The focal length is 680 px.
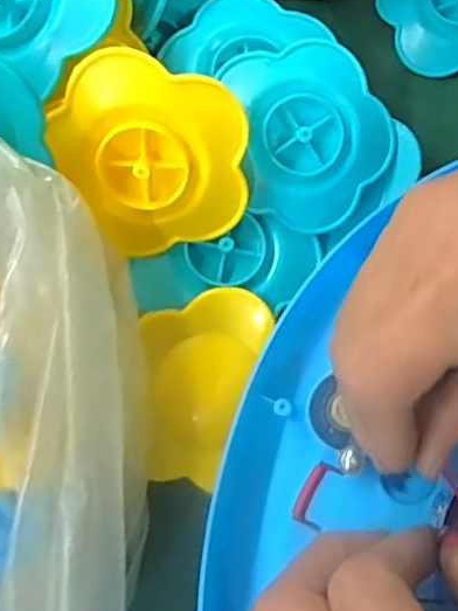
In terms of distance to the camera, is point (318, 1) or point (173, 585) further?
point (318, 1)

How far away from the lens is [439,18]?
315 mm

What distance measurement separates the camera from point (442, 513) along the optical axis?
0.237m

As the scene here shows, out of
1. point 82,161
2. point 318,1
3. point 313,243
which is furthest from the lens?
point 318,1

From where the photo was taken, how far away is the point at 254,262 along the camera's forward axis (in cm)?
29.3

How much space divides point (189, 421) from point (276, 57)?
6.16 inches

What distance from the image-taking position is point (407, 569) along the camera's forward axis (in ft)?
0.639

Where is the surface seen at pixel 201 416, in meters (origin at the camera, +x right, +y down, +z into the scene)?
(-0.010, 0.046, 0.296)

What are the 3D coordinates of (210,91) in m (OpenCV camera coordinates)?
(-0.006, -0.082, 0.255)

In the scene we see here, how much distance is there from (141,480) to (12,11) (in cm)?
18.9

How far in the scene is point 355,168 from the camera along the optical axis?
0.287 meters

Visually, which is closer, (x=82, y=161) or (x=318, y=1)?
(x=82, y=161)

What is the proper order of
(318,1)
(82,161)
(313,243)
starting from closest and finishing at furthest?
(82,161) → (313,243) → (318,1)

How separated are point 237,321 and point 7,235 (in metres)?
0.101

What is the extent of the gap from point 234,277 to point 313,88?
0.286 ft

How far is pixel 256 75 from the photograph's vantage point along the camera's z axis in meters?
0.279

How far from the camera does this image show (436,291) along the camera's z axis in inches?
6.39

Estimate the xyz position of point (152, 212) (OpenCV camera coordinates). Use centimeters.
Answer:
(-2.9, -3.8, 27.5)

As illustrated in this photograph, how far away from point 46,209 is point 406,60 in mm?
197

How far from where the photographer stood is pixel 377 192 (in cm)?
29.1

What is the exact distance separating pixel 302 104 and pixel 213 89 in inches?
1.70

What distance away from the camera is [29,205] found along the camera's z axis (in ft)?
0.738
